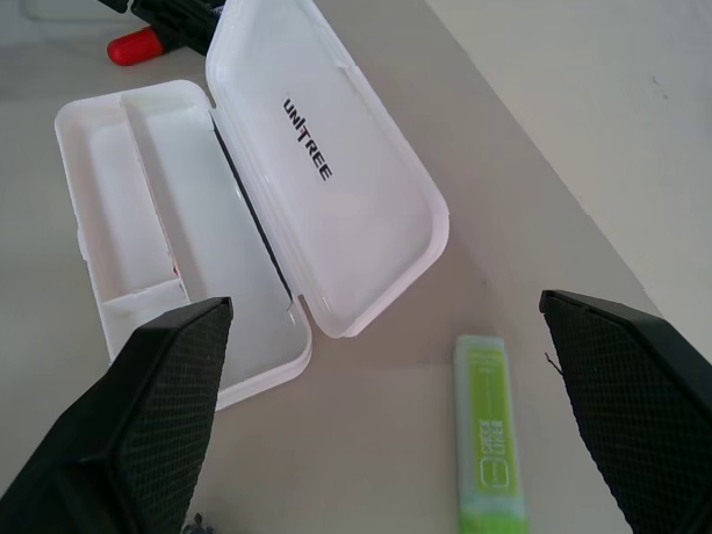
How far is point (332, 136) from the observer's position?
19.7cm

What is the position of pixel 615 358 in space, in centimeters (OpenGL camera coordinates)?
(4.3, -1.5, -7.5)

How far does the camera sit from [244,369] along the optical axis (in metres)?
0.213

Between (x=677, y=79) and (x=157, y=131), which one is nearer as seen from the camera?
(x=157, y=131)

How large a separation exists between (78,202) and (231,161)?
0.086 metres

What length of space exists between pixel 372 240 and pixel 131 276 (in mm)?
134

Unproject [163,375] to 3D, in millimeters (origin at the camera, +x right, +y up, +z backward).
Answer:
(-28, -16, -66)

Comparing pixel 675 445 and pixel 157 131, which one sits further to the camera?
pixel 157 131

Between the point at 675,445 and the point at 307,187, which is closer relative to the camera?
the point at 675,445

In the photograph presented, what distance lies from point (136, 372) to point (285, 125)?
0.183 meters

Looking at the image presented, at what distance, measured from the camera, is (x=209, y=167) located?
0.891 feet

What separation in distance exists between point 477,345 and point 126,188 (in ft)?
0.689

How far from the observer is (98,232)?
9.60 inches

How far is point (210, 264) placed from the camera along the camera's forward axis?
9.44 inches

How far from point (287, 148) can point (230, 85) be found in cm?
6.9

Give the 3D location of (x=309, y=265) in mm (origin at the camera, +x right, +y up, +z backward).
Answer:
(-22, 1, -221)

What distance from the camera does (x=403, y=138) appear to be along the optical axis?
0.550 feet

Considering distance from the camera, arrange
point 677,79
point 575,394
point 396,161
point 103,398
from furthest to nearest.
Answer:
point 677,79, point 396,161, point 575,394, point 103,398

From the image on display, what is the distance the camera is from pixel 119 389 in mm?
62

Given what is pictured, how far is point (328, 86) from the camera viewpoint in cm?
19.6

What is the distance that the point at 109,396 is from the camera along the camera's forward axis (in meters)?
0.061

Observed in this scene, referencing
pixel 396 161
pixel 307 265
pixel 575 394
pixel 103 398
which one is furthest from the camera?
pixel 307 265
